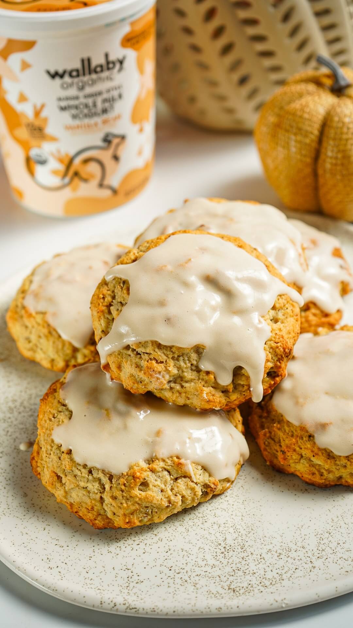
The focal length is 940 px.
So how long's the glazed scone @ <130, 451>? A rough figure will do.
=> I'd guess 8cm.
